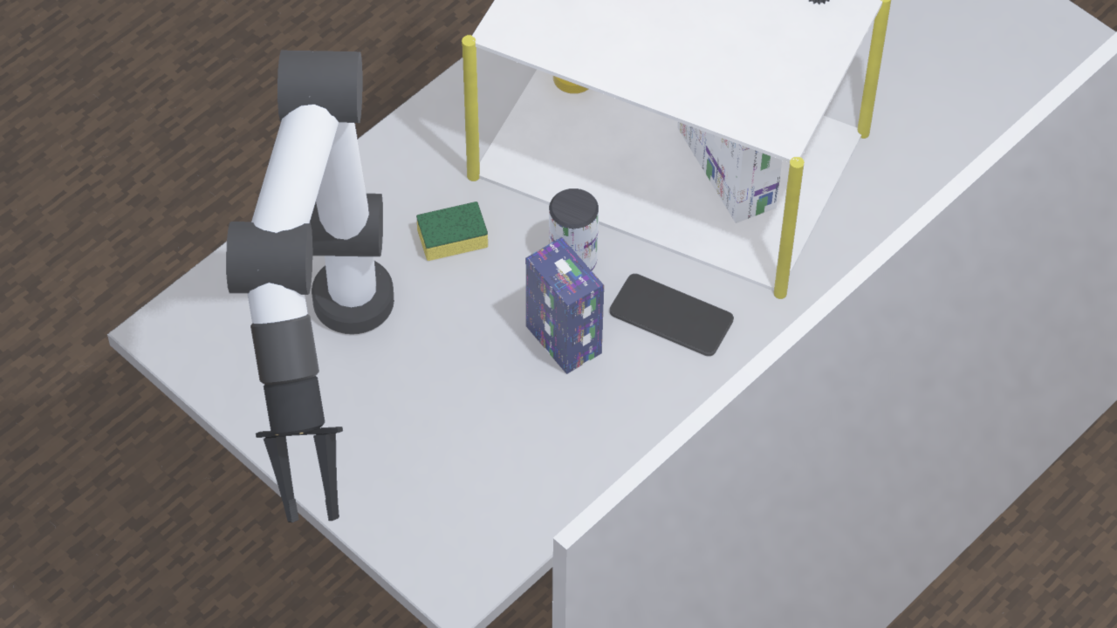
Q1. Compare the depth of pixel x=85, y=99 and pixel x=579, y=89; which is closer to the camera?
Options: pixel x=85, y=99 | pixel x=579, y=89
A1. pixel x=579, y=89

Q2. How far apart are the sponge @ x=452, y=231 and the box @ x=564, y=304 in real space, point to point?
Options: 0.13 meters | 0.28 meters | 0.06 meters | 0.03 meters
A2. 0.28 meters

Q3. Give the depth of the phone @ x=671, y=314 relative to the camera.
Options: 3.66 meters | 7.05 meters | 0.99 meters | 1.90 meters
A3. 3.66 meters

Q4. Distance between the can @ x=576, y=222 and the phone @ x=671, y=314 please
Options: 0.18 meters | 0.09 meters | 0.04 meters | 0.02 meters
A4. 0.18 meters

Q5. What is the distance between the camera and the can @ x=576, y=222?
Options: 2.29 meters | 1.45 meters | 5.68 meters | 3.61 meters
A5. 3.61 meters

